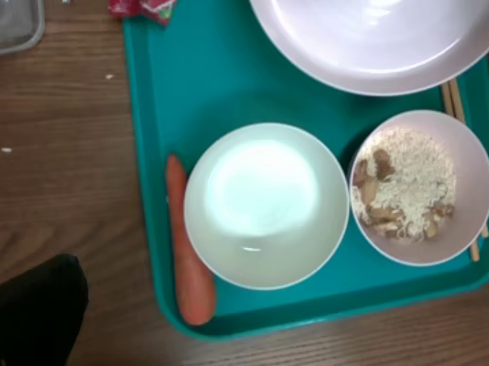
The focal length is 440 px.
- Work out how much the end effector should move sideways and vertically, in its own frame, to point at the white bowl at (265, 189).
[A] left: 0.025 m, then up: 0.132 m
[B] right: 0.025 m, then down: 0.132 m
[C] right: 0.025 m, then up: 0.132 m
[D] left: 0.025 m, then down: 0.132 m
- D
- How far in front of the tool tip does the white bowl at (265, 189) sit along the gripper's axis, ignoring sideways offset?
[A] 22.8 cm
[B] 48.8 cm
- A
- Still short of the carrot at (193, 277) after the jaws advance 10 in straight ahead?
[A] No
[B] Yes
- A
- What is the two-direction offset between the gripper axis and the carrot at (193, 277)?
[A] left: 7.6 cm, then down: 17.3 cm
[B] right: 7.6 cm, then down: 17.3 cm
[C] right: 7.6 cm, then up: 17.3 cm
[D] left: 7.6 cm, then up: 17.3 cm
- A
